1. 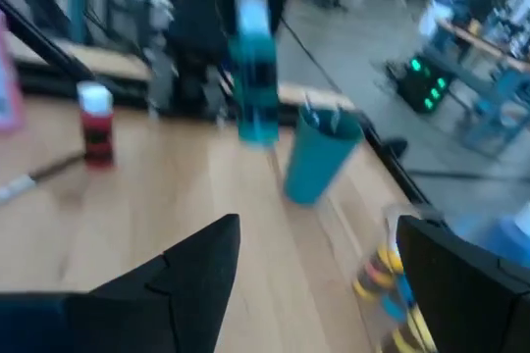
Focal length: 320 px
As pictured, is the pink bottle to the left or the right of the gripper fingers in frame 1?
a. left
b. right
a
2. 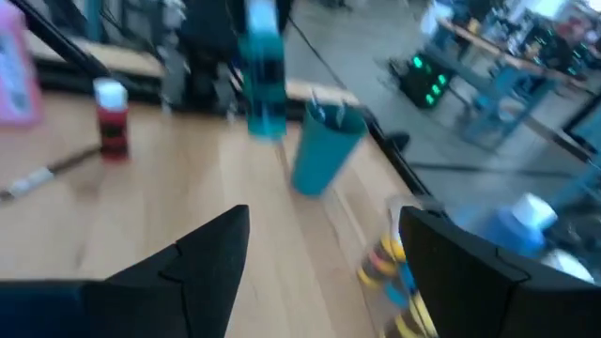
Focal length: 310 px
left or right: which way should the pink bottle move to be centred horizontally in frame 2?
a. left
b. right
b
